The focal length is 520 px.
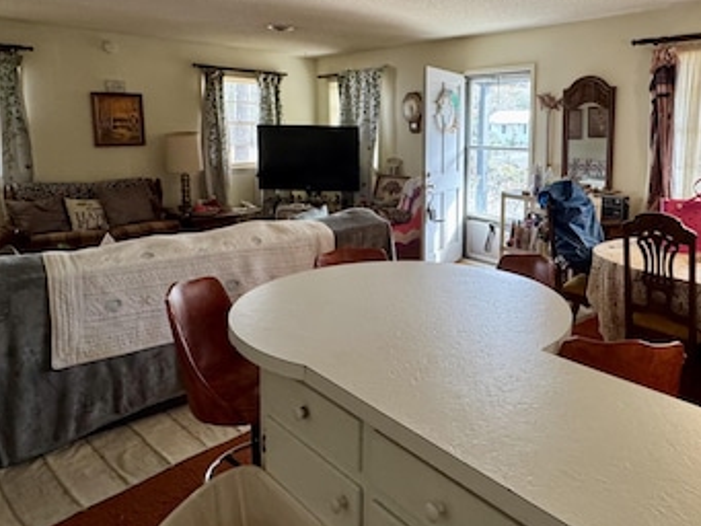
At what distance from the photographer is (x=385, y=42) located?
5.38m

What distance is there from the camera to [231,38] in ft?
18.3

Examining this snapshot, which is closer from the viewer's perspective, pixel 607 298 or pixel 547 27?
pixel 607 298

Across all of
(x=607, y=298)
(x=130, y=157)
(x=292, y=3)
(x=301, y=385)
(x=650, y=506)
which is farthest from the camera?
(x=130, y=157)

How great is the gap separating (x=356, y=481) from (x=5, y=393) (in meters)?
1.94

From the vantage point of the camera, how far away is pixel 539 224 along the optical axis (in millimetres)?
4083

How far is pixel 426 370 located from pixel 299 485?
1.47 feet

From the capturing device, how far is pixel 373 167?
6.04 meters

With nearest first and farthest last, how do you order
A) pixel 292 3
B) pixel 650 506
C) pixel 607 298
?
pixel 650 506, pixel 607 298, pixel 292 3

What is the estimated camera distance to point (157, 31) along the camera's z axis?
5377 mm

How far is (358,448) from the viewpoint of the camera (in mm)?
1127

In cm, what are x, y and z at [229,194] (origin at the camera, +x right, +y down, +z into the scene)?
(-132, -86, 636)

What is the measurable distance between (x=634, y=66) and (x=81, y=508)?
4211mm

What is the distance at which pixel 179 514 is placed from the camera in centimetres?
143

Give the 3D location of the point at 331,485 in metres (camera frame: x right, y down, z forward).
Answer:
(-0.02, 0.46, 1.23)

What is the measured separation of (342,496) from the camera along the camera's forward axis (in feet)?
3.93

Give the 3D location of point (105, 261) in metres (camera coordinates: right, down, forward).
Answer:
(-1.04, -0.04, 2.60)

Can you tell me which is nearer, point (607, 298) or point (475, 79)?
point (607, 298)

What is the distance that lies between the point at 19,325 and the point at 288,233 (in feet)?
3.89

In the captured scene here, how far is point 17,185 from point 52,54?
4.18 ft

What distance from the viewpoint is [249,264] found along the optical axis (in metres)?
2.84

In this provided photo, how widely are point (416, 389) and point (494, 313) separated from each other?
0.50 metres

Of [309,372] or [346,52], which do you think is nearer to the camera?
[309,372]
